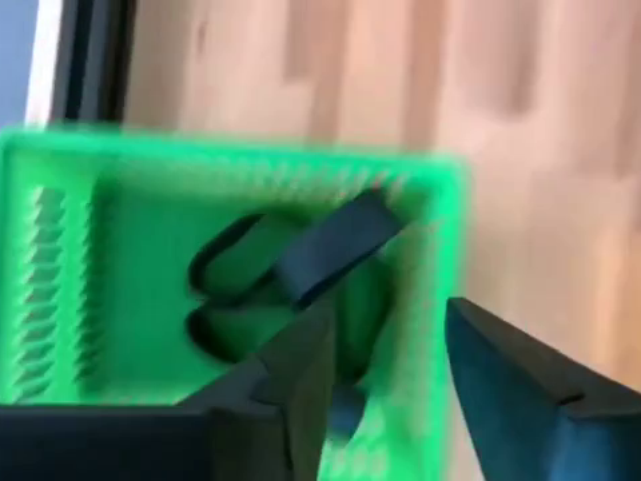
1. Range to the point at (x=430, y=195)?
Around 14 cm.
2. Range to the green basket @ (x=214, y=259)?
Around 19 cm.
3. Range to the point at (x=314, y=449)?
Around 8 cm.
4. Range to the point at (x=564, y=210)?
Around 18 cm.
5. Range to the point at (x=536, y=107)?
Around 18 cm.
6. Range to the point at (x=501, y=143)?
Around 18 cm.
